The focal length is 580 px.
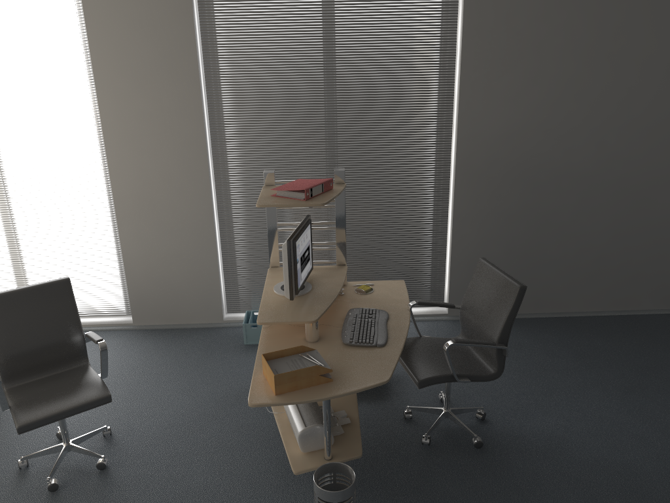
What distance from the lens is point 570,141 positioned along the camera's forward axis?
15.3 feet

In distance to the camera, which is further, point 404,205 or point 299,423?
point 404,205

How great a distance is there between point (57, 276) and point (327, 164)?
8.38 feet

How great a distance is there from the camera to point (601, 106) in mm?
4583

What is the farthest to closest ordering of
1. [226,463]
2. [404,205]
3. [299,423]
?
[404,205] > [226,463] > [299,423]

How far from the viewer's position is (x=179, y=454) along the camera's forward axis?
3.58 metres

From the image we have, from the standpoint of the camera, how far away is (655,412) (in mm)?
3869

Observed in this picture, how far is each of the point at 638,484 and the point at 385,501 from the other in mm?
1434

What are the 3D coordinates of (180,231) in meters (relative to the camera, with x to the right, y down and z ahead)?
(-1.29, -0.17, 4.85)

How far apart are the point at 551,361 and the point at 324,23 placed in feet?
10.2

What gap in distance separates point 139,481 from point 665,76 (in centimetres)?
472

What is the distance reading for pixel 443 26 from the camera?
4.42 m

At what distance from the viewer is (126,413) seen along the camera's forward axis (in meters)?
3.98

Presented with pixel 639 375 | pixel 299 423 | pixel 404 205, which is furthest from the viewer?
pixel 404 205

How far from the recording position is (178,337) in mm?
4984

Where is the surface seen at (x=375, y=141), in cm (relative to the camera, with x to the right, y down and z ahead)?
(33, -89, 470)

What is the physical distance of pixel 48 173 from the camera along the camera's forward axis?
15.9ft

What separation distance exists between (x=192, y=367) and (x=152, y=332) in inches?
30.0

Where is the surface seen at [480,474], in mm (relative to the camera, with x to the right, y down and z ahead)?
(843, 1290, 3360)

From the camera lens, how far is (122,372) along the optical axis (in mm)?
4481

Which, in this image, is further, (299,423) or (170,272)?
(170,272)

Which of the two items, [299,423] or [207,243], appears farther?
[207,243]

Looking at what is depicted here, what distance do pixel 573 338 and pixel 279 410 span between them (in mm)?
2666
